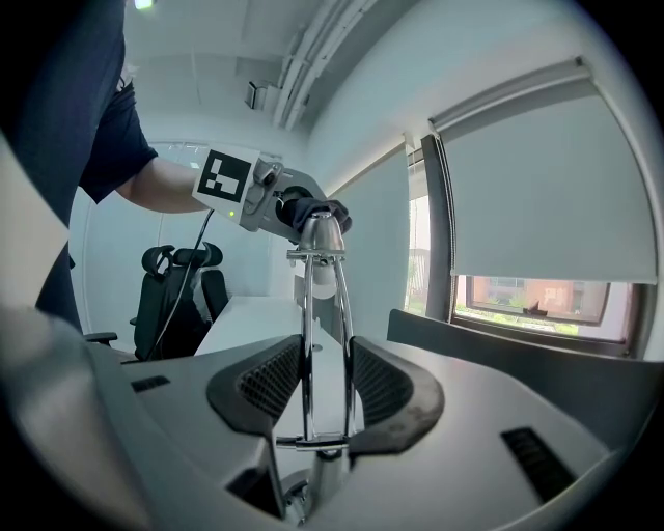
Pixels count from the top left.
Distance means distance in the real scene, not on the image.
Compute the norm of the vector from pixel (332,227) to pixel (448,320). Say it as you would aloud.
twenty-five inches
I want to know how far pixel (332,227) is from the camera. Say it as you would aloud.
six inches
Estimate depth: pixel (243,128). Say it as you would aloud.
fifty-five inches
